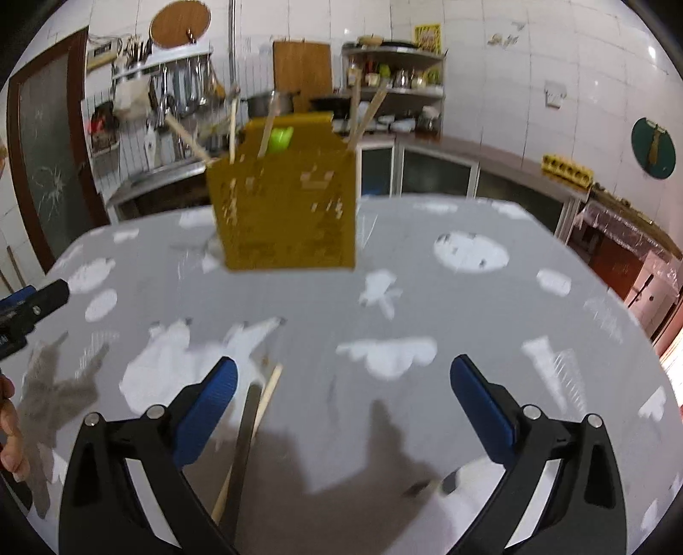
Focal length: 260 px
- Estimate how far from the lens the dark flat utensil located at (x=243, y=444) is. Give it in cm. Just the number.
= 13.8
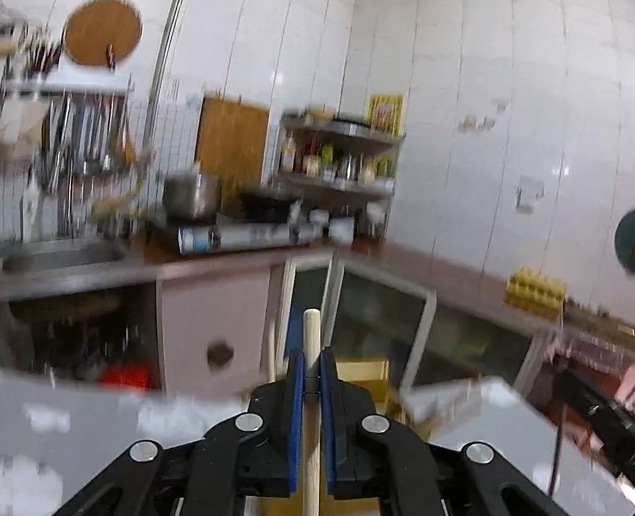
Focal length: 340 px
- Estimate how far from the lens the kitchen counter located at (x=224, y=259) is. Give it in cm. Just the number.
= 116.8
